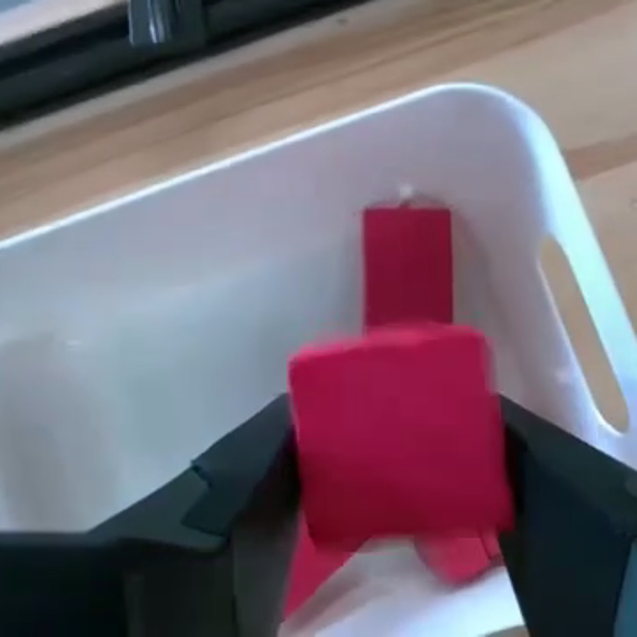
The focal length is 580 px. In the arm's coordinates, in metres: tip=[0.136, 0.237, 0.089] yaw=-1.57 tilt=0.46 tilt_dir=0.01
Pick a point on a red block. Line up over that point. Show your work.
Red block: at (397, 407)
Spot straight below the gripper: (399, 423)
Error right in the image: about -0.003 m
Error up in the image: about 0.004 m
Image right, in the arm's axes = (cos(yaw), sin(yaw)) = (cos(-1.57), sin(-1.57)) = (0.001, -1.000)
Image up, in the arm's axes = (-sin(yaw), cos(yaw)) = (1.000, 0.001)
Move = error right * image right + error up * image up = -0.003 * (0.001, -1.000) + 0.004 * (1.000, 0.001) = (0.004, 0.003) m
New position = tip + move = (0.136, 0.237) + (0.004, 0.003) = (0.140, 0.240) m
Length of the move = sqrt(0.004^2 + 0.003^2) = 0.005 m
Lined up before moving (within 0.02 m)? 0.005 < 0.02, so yes
